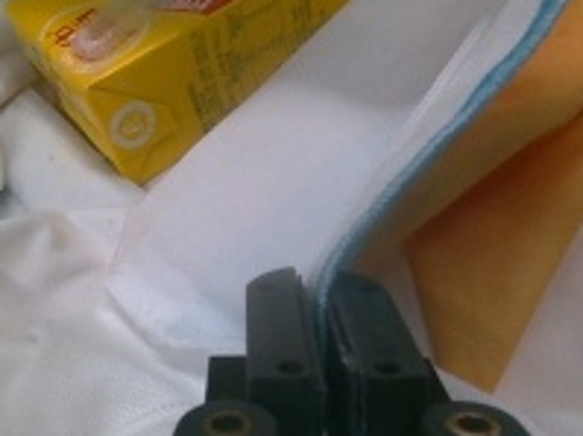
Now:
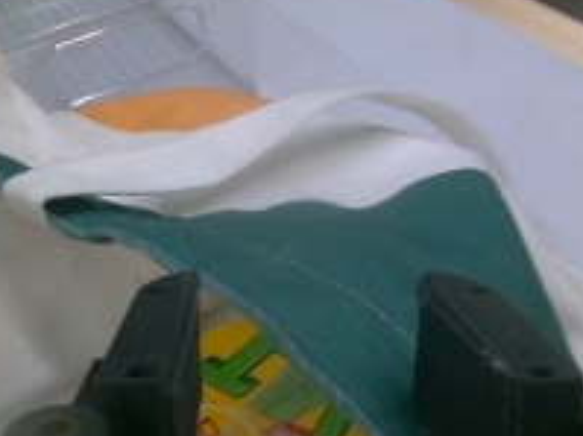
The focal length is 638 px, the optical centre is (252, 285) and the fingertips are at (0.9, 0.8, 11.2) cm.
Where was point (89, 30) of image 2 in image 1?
out of view
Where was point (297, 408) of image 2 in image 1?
out of view
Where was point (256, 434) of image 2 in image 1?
[139, 10]
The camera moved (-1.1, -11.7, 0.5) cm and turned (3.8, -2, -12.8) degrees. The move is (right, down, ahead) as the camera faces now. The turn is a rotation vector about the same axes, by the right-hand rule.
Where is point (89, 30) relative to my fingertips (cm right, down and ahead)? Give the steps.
Match in image 1: out of view, so can't triangulate
Estimated depth ≈ 29.2 cm
Right of the camera = (x - centre x) · depth / focal length = (89 - 252) · 29.2 / 638 = -7.5 cm
Down from the camera = (y - centre y) · depth / focal length = (30 - 285) · 29.2 / 638 = -11.7 cm
From the fingertips = (right, down, depth) - fingertips = (-7.5, -11.7, 29.2) - (0.9, 0.8, 11.2) = (-8.4, -12.5, 18.0) cm
Between the fingers? no
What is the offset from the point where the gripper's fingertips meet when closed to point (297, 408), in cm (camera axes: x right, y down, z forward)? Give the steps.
Match in image 1: out of view, so can't triangulate
Estimated depth ≈ 19.1 cm
Right of the camera = (x - centre x) · depth / focal length = (297 - 252) · 19.1 / 638 = 1.3 cm
Down from the camera = (y - centre y) · depth / focal length = (408 - 285) · 19.1 / 638 = 3.7 cm
From the fingertips = (right, down, depth) - fingertips = (1.3, 3.7, 19.1) - (0.9, 0.8, 11.2) = (0.4, 2.9, 7.9) cm
Between the fingers? no
